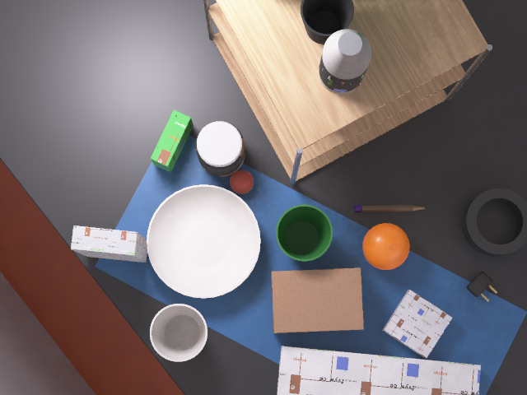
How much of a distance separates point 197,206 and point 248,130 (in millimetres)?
156

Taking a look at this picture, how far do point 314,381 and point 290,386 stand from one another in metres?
0.039

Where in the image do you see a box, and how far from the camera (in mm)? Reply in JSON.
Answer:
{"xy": [317, 300], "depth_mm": 1916}

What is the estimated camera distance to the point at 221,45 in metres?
2.033

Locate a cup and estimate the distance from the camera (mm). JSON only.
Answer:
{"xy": [325, 17], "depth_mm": 1664}

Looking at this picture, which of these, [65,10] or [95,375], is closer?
[65,10]

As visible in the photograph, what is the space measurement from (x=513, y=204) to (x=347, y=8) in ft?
1.789

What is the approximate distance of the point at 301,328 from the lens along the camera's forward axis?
191.1 centimetres

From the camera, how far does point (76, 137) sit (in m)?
2.026

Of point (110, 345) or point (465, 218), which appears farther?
point (110, 345)

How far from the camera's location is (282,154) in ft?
6.606

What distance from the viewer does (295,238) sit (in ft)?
6.575

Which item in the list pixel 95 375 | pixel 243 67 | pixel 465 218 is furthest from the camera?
pixel 95 375

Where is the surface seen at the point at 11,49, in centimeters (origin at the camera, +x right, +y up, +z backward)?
(-42.5, 25.0, -204.2)

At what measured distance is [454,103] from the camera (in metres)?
2.035

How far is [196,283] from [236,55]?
38.9 cm

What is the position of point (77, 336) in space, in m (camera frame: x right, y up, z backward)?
(-0.448, -0.335, -2.916)

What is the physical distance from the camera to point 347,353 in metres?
1.933

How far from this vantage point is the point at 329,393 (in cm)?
192.6
